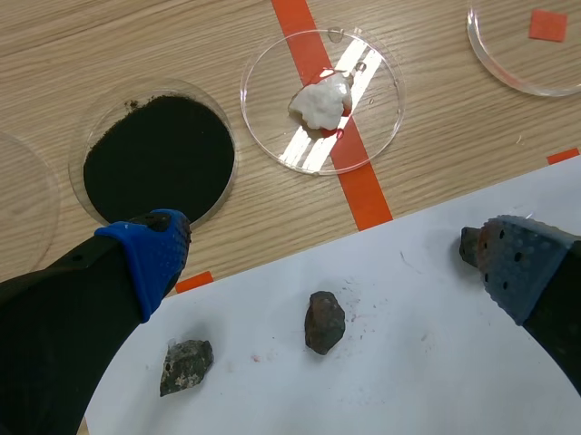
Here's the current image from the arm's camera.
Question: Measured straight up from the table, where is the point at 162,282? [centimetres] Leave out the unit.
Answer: 9

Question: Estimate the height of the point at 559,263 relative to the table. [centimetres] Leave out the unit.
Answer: 11

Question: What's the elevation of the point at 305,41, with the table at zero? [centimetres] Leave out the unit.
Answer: 0

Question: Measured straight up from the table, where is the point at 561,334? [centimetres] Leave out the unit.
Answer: 11

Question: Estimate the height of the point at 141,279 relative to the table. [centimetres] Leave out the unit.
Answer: 10

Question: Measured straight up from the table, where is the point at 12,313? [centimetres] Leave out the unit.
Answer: 13

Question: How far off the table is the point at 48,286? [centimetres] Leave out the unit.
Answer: 13

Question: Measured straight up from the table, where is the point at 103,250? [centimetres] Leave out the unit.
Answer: 11

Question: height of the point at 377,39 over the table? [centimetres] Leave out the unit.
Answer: 0

